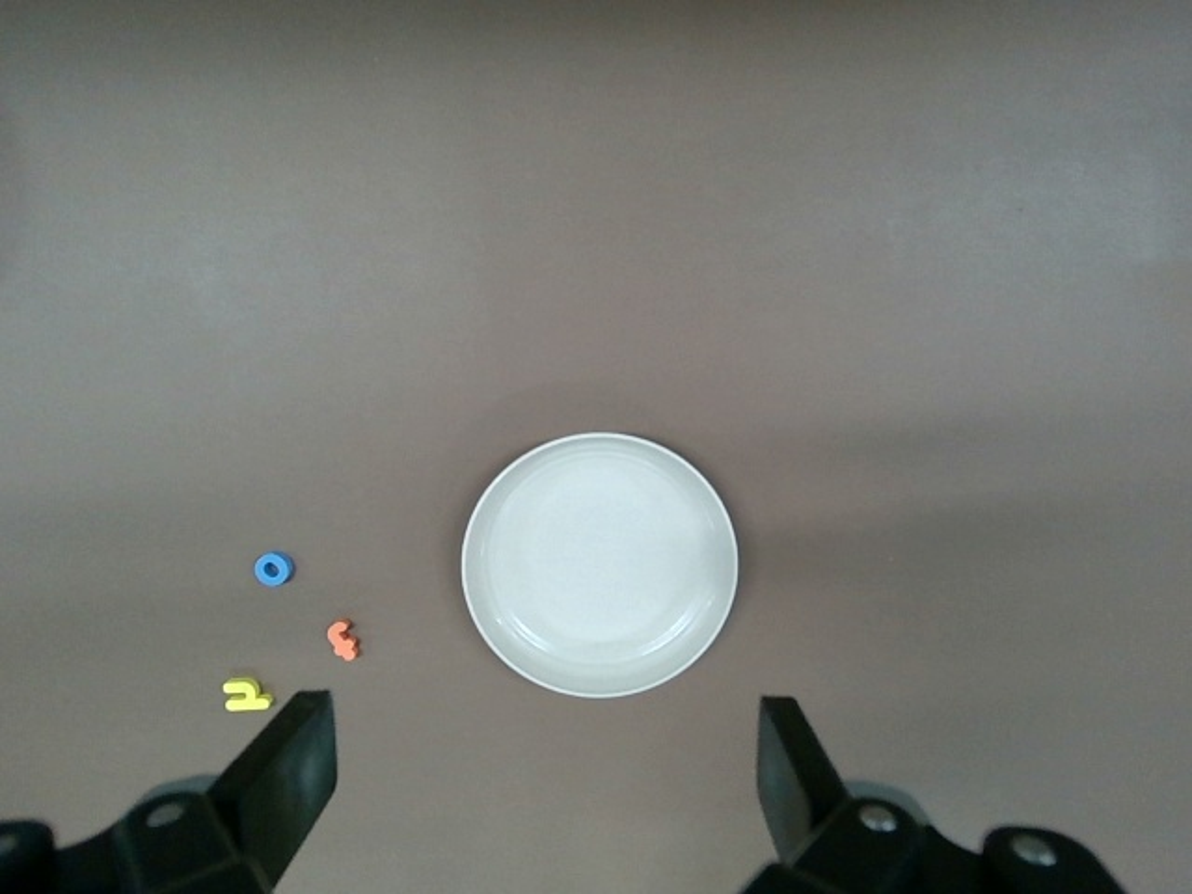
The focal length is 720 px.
the beige plate width across: 19.8 centimeters.
